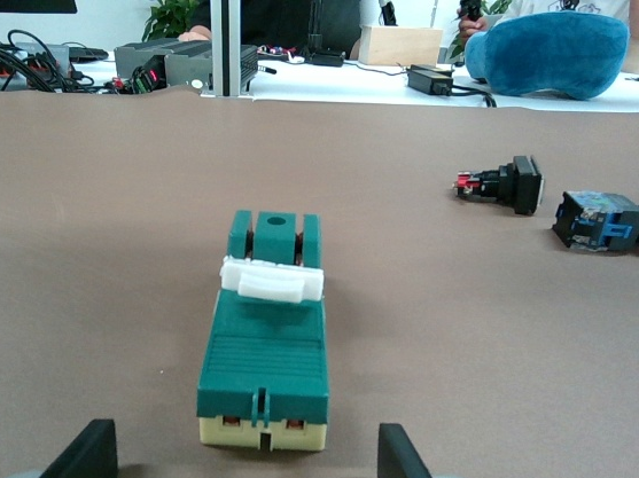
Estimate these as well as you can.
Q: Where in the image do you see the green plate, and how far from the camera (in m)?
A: No green plate in view
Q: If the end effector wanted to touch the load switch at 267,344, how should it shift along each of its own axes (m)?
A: Right: 0.008 m, up: 0.039 m, back: 0.000 m
